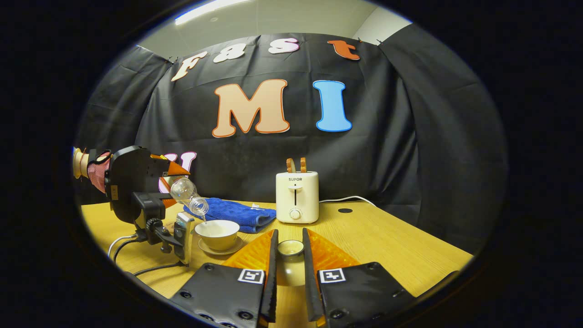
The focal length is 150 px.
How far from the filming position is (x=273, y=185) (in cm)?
71.1

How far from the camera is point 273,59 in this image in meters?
0.652

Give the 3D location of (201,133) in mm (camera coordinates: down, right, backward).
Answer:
(-213, -504, -678)

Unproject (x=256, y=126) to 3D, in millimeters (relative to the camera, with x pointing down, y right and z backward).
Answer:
(-222, -172, -663)

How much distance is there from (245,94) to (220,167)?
1.522 ft

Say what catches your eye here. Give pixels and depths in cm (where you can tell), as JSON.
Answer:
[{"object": "lid", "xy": [290, 248], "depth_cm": 11.3}, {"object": "toaster", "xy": [297, 197], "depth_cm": 41.1}, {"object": "black cloth wall", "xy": [410, 136], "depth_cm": 52.0}, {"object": "teacup", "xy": [218, 233]}]

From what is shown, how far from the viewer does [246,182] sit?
0.726 meters

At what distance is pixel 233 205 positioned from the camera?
0.534 metres

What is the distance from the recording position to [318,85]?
638mm

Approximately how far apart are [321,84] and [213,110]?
59.8cm

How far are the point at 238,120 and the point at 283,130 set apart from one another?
234 millimetres

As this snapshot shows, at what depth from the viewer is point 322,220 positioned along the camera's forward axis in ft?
1.478

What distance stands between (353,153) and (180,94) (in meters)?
1.160

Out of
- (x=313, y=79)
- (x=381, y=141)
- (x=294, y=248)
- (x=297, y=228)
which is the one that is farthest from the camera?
(x=313, y=79)

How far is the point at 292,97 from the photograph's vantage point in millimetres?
648

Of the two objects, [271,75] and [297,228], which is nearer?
[297,228]

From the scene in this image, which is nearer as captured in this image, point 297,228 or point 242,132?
point 297,228

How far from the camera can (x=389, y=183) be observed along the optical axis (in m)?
0.580
